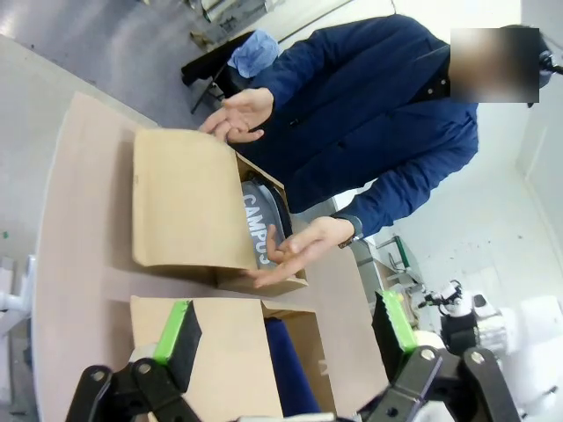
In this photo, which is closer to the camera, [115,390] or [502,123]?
[115,390]

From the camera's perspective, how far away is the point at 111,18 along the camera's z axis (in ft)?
5.443

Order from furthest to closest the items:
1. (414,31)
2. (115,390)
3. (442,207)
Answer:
(442,207), (414,31), (115,390)

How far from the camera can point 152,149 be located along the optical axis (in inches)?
17.61

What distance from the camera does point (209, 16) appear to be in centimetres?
281.4

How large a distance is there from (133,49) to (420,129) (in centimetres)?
192.9

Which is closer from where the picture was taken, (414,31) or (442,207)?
(414,31)

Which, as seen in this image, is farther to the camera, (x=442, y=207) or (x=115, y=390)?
(x=442, y=207)

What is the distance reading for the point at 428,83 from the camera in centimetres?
64.8

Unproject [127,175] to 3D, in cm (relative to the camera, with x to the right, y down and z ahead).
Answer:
(-23.0, -6.0, 43.6)

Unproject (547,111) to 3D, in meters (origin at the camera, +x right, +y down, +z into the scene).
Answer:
(2.664, -1.047, 2.262)

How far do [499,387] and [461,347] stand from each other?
472 millimetres

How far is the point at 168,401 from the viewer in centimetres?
7.9

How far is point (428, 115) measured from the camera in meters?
0.668

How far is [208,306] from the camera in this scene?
0.393 meters

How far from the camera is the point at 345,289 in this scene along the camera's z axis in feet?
3.418

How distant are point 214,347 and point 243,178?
1.213 feet

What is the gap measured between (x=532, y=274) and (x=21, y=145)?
4083 millimetres

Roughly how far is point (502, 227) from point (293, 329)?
3.354 meters

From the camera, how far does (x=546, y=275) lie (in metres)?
2.465

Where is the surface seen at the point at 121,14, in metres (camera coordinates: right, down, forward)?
(-1.157, -1.458, 1.778)

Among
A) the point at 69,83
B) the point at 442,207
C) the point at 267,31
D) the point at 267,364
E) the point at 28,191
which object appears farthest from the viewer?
the point at 442,207

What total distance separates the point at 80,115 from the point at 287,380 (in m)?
0.497
